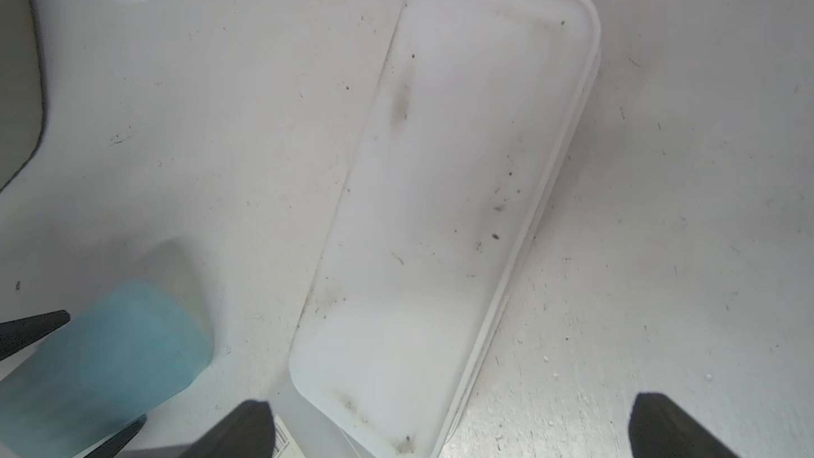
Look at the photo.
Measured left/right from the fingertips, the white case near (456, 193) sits 0.012 meters to the right.
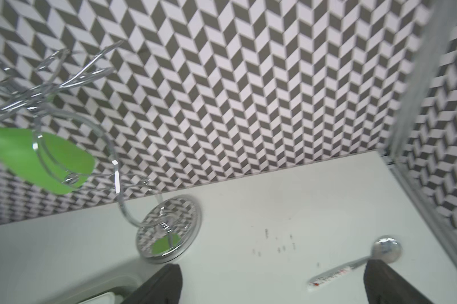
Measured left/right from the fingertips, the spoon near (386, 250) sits 0.234 meters to the right.
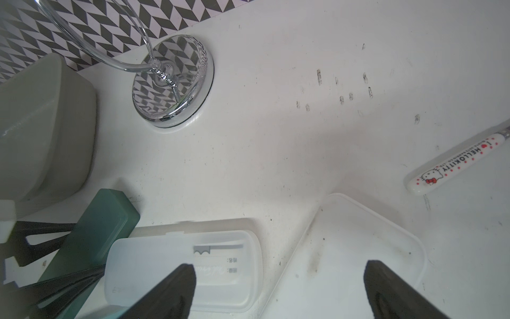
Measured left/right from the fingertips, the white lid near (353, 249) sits 0.071 meters to the right.
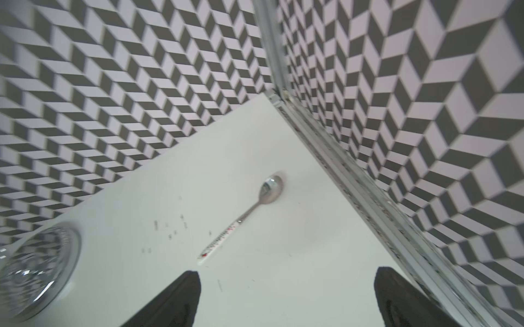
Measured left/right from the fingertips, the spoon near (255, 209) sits 0.030 meters to the left.
